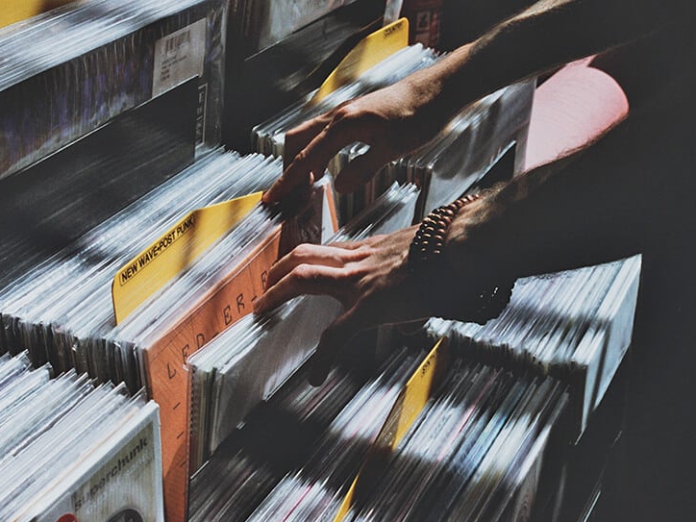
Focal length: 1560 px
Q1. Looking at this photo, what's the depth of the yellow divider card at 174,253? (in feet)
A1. about 5 ft

